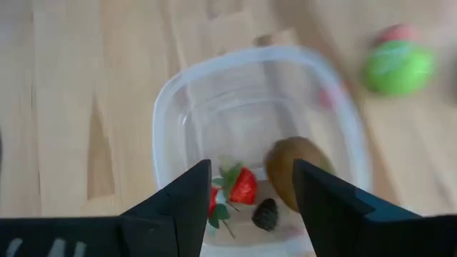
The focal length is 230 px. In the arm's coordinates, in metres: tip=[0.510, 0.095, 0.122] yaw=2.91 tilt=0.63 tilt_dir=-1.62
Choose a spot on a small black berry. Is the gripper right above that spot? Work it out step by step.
Small black berry: at (265, 213)
Where the gripper would land: (258, 180)
Offset right in the picture ~ 0.005 m
Offset up in the picture ~ -0.030 m
Picture right, in the arm's axes = (cos(yaw), sin(yaw)) = (cos(2.91), sin(2.91)) = (-0.973, 0.230)
Picture up, in the arm's axes = (-sin(yaw), cos(yaw)) = (-0.230, -0.973)
Move = offset right * picture right + offset up * picture up = 0.005 * (-0.973, 0.230) + (-0.030) * (-0.230, -0.973) = (0.002, 0.030) m
New position = tip + move = (0.510, 0.095) + (0.002, 0.030) = (0.512, 0.125) m
Distance to move = sqrt(0.002**2 + 0.030**2) = 0.030 m
Lined up (within 0.02 m)? 0.030 >= 0.02, so no
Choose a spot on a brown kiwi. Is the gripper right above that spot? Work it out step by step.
Brown kiwi: at (295, 147)
Where the gripper would land: (258, 180)
Offset right in the picture ~ 0.031 m
Offset up in the picture ~ 0.025 m
Picture right, in the arm's axes = (cos(yaw), sin(yaw)) = (cos(2.91), sin(2.91)) = (-0.973, 0.230)
Picture up, in the arm's axes = (-sin(yaw), cos(yaw)) = (-0.230, -0.973)
Move = offset right * picture right + offset up * picture up = 0.031 * (-0.973, 0.230) + 0.025 * (-0.230, -0.973) = (-0.036, -0.017) m
New position = tip + move = (0.510, 0.095) + (-0.036, -0.017) = (0.474, 0.078) m
Distance to move = sqrt((-0.036)**2 + (-0.017)**2) = 0.040 m
Lined up (within 0.02 m)? 0.040 >= 0.02, so no
